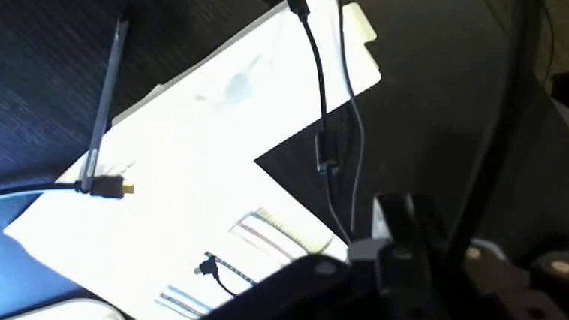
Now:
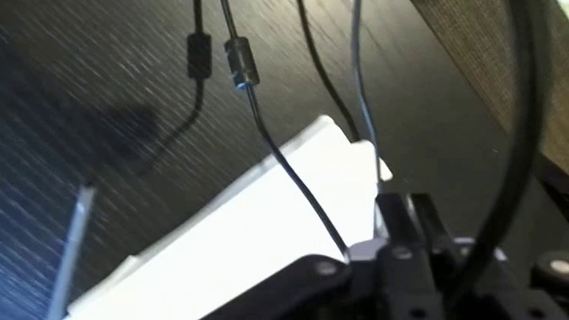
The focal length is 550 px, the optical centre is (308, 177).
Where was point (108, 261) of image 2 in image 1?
[139, 84]
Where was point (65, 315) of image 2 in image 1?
[108, 127]
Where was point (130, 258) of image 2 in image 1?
[157, 85]
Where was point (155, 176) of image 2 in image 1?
[177, 18]
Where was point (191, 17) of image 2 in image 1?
out of view
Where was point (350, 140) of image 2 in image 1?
[338, 3]
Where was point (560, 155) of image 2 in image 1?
out of view
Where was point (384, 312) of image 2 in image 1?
on the gripper
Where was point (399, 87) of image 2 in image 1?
out of view
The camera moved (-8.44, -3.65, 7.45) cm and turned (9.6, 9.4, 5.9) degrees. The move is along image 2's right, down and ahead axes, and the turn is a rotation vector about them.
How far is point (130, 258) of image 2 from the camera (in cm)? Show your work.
In image 1: (157, 85)
Lens distortion: small
With the camera's turn undone = (157, 85) rotated by (-9.6, -9.4, -5.9) degrees = (52, 197)
Shift in x = 52 - 130 = -78 px
Pixels from centre = 52 - 308 = -256 px
Depth = (focal length * move right - pixels from centre * move ahead) / shift = (550 * (-8.44) - (-256) * 7.45) / (-78) = (-4642 - (-1907.2)) / (-78) = -2734.8 / (-78) = 35.1 cm
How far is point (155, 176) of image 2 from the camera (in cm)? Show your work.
In image 1: (177, 18)
Lens distortion: small
With the camera's turn undone = (177, 18) rotated by (-9.6, -9.4, -5.9) degrees = (71, 127)
Shift in x = 71 - 155 = -84 px
Pixels from centre = 71 - 308 = -237 px
Depth = (focal length * move right - pixels from centre * move ahead) / shift = (550 * (-8.44) - (-237) * 7.45) / (-84) = (-4642 - (-1765.65)) / (-84) = -2876.35 / (-84) = 34.2 cm
